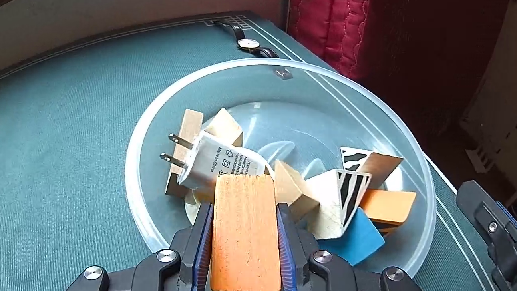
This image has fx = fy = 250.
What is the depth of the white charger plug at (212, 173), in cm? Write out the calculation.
Actual size ≈ 2.9 cm
Edge pixels: (205, 191), (225, 143)
Size in the image = √((225 - 205)² + (191 - 143)²) = 52 px
Distance = focal length × actual size / size in the image = 250 × 2.9 / 52 = 13.9 cm
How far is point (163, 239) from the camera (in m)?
0.109
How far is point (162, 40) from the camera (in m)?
0.327
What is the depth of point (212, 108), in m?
0.216
